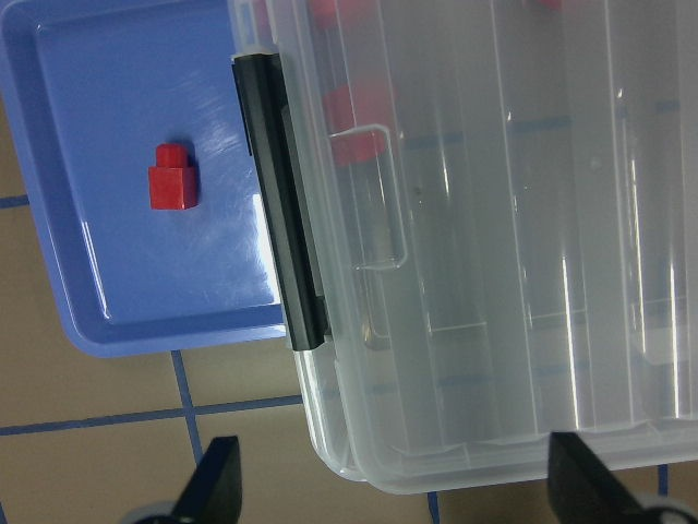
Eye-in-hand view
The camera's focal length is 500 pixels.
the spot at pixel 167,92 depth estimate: 453 millimetres
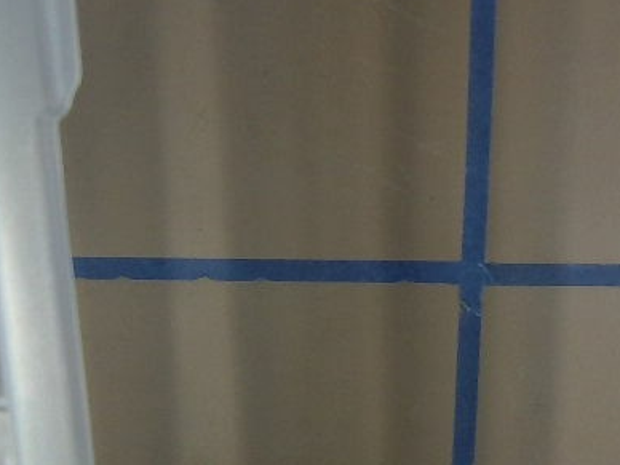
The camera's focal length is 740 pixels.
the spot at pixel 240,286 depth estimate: 322 millimetres
